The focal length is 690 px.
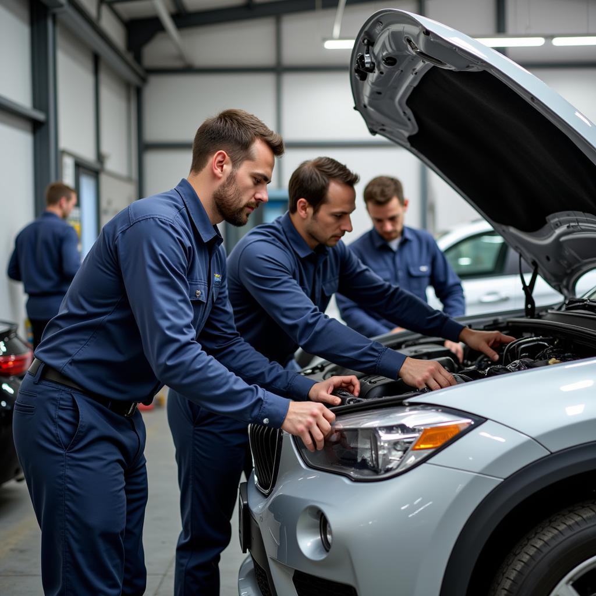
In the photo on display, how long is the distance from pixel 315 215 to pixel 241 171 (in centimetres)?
73

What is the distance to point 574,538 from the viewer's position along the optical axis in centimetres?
153

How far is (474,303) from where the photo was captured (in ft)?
19.0

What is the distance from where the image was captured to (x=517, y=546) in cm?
157

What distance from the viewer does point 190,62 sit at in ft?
41.2

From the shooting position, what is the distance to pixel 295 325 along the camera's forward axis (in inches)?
92.4

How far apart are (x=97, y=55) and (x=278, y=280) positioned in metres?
9.26

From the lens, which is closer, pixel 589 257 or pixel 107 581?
pixel 107 581

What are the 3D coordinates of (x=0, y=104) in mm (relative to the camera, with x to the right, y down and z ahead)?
(-2940, -1915, 6848)

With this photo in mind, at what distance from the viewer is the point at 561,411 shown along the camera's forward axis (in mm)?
1545

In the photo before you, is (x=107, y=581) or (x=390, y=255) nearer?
(x=107, y=581)

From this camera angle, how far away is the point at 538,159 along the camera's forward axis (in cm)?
221

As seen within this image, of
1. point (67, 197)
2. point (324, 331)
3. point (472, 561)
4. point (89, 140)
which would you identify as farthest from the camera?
point (89, 140)

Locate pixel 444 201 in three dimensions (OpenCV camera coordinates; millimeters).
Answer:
(2678, -1766, 12609)

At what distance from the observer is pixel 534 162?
2258 mm

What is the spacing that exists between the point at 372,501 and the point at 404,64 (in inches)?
54.5

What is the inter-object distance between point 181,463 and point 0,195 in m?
5.55

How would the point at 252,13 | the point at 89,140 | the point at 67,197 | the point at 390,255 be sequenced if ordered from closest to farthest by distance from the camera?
the point at 390,255 → the point at 67,197 → the point at 89,140 → the point at 252,13

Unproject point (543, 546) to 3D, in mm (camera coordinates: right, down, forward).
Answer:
(546, 552, 1535)

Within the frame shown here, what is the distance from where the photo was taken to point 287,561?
5.49 feet

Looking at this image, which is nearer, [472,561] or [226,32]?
[472,561]

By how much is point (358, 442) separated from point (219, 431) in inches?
33.8

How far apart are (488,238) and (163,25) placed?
7.57 m
